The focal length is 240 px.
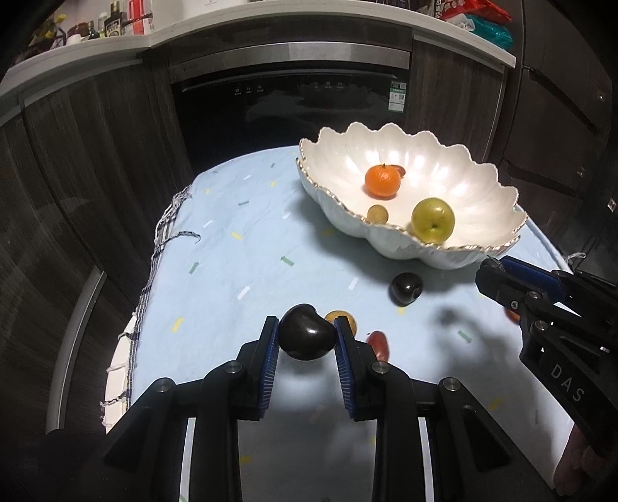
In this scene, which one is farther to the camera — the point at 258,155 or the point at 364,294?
the point at 258,155

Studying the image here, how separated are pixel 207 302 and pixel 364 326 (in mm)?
133

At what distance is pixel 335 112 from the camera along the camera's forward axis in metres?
0.493

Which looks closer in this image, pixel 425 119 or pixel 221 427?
pixel 221 427

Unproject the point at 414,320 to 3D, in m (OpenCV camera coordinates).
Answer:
(0.090, 0.048, 0.179)

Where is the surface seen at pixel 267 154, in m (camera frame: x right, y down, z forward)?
(-0.069, -0.196, 0.392)

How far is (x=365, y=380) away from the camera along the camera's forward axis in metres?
0.071

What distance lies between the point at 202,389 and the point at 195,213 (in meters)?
0.262

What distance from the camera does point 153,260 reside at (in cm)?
23.3

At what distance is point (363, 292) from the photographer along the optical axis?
0.655 ft

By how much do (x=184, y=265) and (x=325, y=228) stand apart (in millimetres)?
154

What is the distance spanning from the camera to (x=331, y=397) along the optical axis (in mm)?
142

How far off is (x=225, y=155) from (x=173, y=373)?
578 millimetres

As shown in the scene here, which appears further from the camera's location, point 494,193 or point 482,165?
point 482,165

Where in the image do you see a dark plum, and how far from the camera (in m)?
[306,338], 0.103 m

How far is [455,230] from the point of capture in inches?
9.49

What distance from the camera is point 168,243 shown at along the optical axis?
0.238 meters

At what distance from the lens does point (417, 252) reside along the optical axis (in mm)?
167
